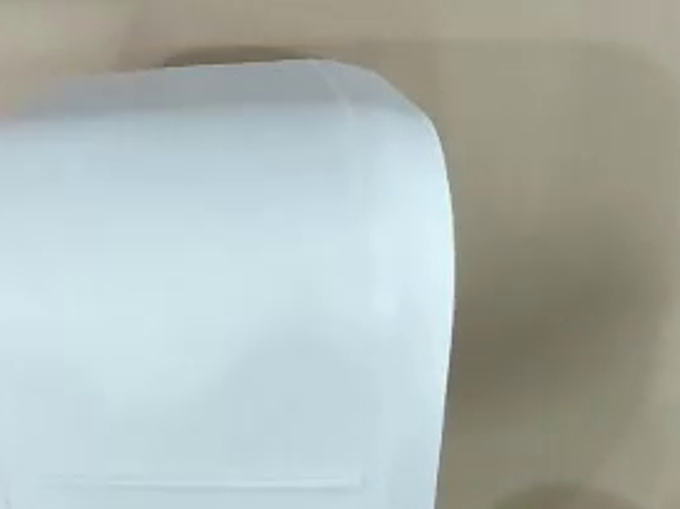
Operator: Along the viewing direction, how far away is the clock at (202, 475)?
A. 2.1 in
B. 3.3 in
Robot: B
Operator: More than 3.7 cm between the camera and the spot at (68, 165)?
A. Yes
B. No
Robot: A
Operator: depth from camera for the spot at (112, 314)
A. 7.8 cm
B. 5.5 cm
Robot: A
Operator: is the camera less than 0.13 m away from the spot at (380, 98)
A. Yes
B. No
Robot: A
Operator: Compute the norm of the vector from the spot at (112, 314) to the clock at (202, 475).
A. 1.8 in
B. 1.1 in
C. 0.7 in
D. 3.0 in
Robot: C
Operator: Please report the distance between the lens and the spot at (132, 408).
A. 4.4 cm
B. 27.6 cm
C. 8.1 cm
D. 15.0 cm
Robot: C
